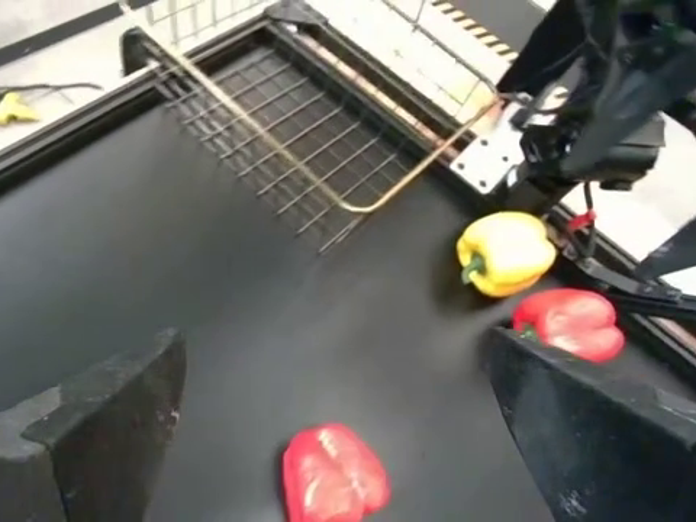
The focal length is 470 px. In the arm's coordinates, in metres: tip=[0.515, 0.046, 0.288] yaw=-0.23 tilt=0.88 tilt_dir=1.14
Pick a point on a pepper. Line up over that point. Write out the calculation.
Pepper: at (334, 471)
Going straight down, the gripper lands at: (225, 472)
Offset right in the picture ≈ 0.067 m
Offset up in the picture ≈ -0.004 m
Picture right, in the arm's axes = (cos(yaw), sin(yaw)) = (cos(-0.23), sin(-0.23)) = (0.974, -0.228)
Picture up, in the arm's axes = (-sin(yaw), cos(yaw)) = (0.228, 0.974)
Move = offset right × picture right + offset up × picture up = 0.067 × (0.974, -0.228) + (-0.004) × (0.228, 0.974) = (0.064, -0.019) m
New position = tip + move = (0.515, 0.046) + (0.064, -0.019) = (0.579, 0.027) m
Length of the move = √(0.064² + (-0.019)²) = 0.067 m
Lined up before the move (within 0.02 m)? 0.067 ≥ 0.02, so no
